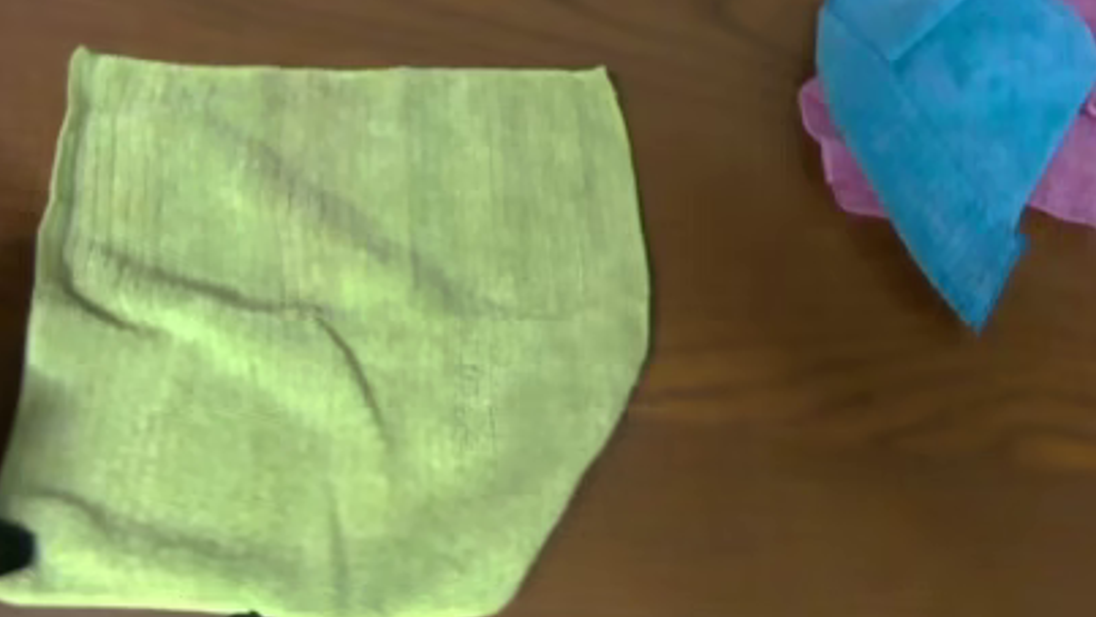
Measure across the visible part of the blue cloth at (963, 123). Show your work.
Physical size ≈ 14.4 cm
Opposite edges: (820, 60), (1047, 160)
Size in pixels = sqrt((1047 - 820)^2 + (160 - 60)^2) = 248 px
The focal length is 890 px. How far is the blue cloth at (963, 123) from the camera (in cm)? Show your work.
Depth = focal length * physical size / size in pixels = 890 * 14.4 / 248 = 51.7 cm
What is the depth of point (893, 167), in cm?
48.7
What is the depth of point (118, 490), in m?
0.400
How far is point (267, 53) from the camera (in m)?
0.481
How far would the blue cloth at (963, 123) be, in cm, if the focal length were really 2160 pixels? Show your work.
Depth = focal length * physical size / size in pixels = 2160 * 14.4 / 248 = 125.4 cm
